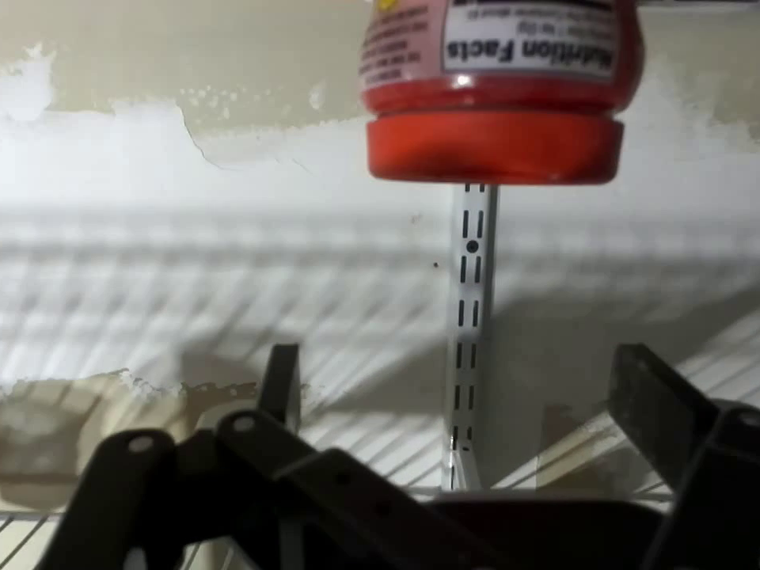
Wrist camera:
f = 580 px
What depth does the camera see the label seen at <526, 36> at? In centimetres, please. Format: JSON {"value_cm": 11.7}
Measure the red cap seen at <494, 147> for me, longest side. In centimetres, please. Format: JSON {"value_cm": 5.9}
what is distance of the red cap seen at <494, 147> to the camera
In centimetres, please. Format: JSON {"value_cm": 12.5}
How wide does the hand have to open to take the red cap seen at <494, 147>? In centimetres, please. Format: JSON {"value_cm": 1.6}
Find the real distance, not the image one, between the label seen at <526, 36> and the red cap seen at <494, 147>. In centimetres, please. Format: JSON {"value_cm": 2.3}
